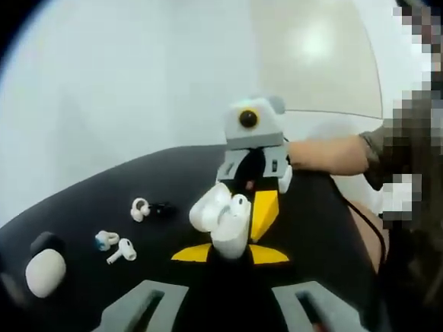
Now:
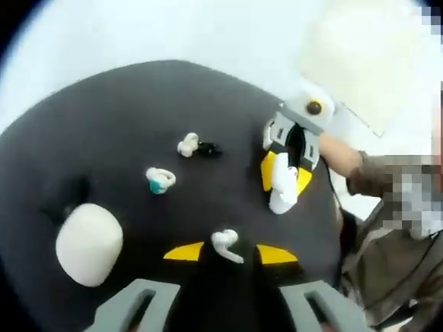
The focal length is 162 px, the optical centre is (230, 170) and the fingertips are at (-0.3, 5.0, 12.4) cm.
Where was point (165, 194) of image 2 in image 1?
[109, 251]
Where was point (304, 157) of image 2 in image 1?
[263, 176]
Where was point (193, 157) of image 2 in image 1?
[147, 221]
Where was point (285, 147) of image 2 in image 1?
[233, 180]
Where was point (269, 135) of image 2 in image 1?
[217, 177]
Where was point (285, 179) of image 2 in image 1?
[210, 213]
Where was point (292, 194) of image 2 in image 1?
[234, 226]
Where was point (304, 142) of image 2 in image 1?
[264, 162]
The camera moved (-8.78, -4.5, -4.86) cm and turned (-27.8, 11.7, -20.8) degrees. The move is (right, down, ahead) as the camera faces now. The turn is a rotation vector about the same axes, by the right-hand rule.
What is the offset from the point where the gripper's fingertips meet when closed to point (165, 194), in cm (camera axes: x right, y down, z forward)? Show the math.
Match in image 1: (109, 251)
Lens distortion: too large to triangulate
Depth by eye ≈ 14.3 cm
Right of the camera ≈ -6.2 cm
Down from the camera ≈ 2.3 cm
From the fingertips = (right, down, depth) - fingertips = (-6.2, 2.3, 14.3) - (-0.3, 5.0, 12.4) = (-5.9, -2.7, 1.9) cm
If I closed now, would that point be between the fingertips? no
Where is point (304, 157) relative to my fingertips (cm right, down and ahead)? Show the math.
Match in image 1: (263, 176)
Lens distortion: too large to triangulate
Depth by eye ≈ 20.9 cm
Right of the camera ≈ 10.3 cm
Down from the camera ≈ -1.8 cm
From the fingertips = (right, down, depth) - fingertips = (10.3, -1.8, 20.9) - (-0.3, 5.0, 12.4) = (10.6, -6.8, 8.5) cm
If I closed now, would that point be between the fingertips? no
